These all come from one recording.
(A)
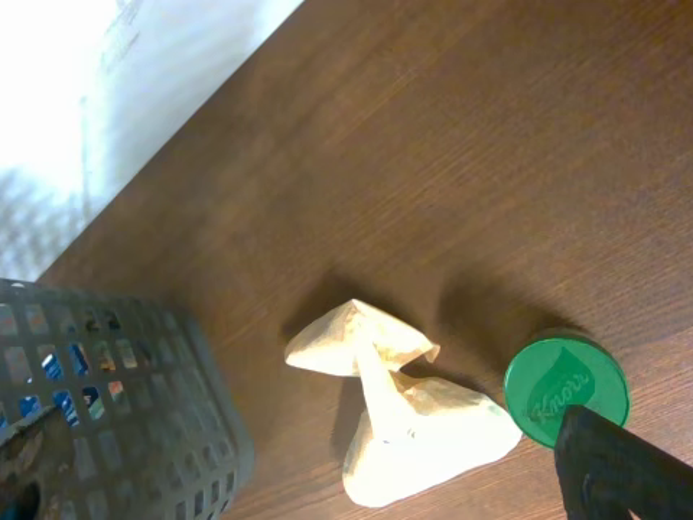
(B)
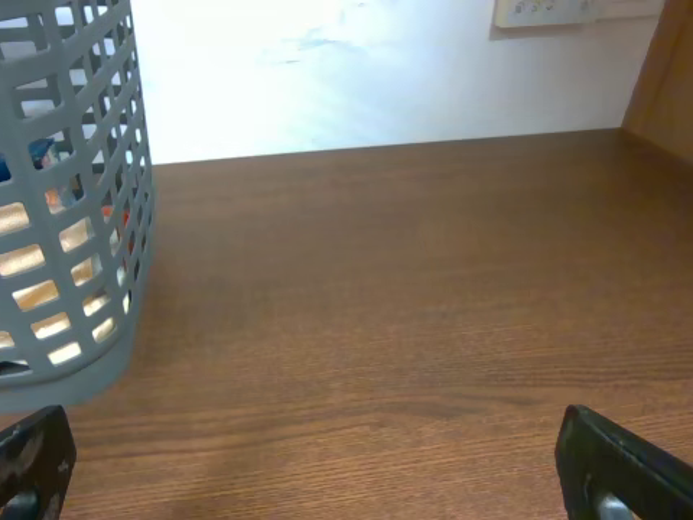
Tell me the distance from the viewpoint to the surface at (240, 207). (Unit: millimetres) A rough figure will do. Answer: Looks like 501mm.
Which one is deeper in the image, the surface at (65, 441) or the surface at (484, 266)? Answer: I'd go with the surface at (484, 266).
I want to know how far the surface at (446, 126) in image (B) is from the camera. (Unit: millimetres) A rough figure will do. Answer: Approximately 645mm.
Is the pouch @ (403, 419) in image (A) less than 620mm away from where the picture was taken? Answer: Yes
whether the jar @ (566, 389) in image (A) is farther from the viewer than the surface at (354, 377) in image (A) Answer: No
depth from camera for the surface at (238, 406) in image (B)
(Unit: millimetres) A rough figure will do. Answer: Somewhere near 293mm.
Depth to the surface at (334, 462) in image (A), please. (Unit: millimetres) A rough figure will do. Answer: Around 427mm.
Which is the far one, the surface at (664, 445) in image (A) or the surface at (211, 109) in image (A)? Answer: The surface at (211, 109) in image (A), it's more distant.
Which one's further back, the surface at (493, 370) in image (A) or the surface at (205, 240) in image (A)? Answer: The surface at (205, 240) in image (A) is the farther one.
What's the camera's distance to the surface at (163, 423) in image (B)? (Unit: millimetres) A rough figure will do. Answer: About 280mm.
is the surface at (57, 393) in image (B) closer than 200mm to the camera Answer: No
